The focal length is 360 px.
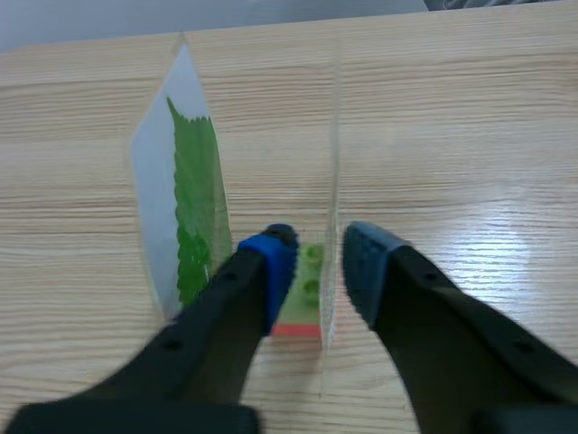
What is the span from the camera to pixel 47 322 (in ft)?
0.65

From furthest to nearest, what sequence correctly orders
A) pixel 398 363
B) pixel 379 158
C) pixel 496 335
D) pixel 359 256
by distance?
pixel 379 158 → pixel 359 256 → pixel 398 363 → pixel 496 335

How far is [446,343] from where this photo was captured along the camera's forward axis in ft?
0.29

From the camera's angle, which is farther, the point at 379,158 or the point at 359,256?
the point at 379,158

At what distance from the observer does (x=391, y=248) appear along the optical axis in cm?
11.7

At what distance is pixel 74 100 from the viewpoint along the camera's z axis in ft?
1.03

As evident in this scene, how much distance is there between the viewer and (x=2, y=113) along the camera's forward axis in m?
0.32

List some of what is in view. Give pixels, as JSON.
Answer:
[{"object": "clear sheet", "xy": [336, 136]}, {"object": "leaf sheet", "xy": [195, 198]}]

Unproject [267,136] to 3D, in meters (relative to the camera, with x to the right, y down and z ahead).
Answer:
(-0.018, -0.065, 0.259)

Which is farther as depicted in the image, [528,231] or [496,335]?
[528,231]

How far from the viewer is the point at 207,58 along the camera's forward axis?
0.33 metres

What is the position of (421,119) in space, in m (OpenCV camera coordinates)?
(0.092, -0.074, 0.250)

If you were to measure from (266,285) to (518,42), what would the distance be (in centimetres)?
30.5

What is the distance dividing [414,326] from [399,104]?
0.668 ft

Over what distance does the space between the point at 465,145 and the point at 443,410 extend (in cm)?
18.9

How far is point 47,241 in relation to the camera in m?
0.23

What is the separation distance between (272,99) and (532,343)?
25.2cm

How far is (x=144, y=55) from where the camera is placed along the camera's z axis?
342 millimetres
